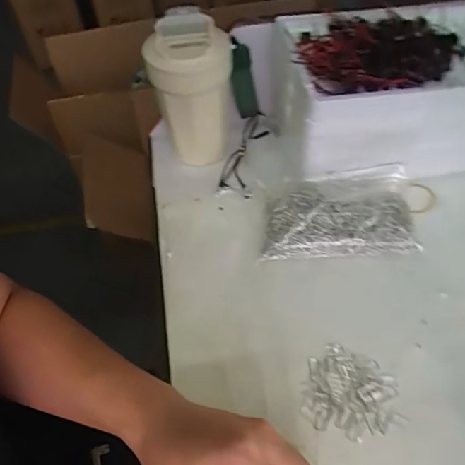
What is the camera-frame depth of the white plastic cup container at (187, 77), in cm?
47.0
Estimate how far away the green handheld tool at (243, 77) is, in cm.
48.2
